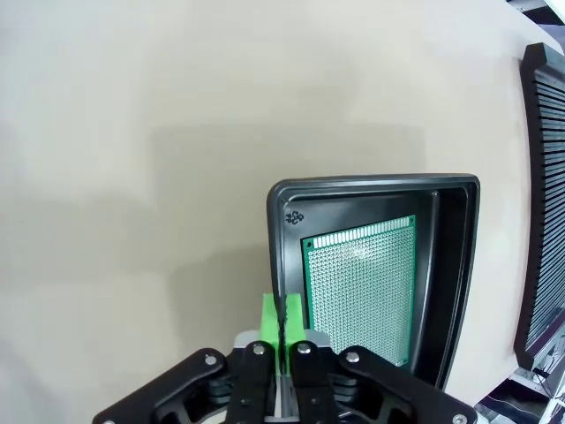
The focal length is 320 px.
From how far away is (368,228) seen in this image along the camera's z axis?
0.548ft

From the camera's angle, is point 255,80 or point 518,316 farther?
point 518,316

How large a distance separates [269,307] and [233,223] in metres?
0.077

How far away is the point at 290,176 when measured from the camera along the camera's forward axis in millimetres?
207

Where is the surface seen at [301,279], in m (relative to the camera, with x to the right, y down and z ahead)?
(0.010, 0.033, 0.160)

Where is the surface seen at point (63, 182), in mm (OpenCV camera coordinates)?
(-129, -20, 155)

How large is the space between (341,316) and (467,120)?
0.762 feet

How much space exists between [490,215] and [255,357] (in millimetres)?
311

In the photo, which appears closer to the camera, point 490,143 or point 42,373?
point 42,373

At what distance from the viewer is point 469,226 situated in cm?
16.3

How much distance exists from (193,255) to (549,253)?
47.3cm

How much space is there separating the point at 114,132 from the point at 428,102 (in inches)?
9.62

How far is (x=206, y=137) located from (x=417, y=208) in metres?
0.132

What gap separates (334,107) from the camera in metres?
0.212

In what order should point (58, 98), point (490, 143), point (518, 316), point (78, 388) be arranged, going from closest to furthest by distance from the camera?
point (58, 98), point (78, 388), point (490, 143), point (518, 316)

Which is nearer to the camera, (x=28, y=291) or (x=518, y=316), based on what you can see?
(x=28, y=291)

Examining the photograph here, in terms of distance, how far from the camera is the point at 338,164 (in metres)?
0.219

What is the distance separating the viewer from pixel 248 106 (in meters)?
0.191

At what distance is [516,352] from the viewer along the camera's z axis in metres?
0.374

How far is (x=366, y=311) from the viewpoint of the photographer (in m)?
0.175

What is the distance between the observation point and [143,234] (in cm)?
17.8

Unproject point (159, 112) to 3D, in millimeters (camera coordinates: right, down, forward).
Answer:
(-73, -61, 172)

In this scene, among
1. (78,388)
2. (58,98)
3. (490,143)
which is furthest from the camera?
(490,143)
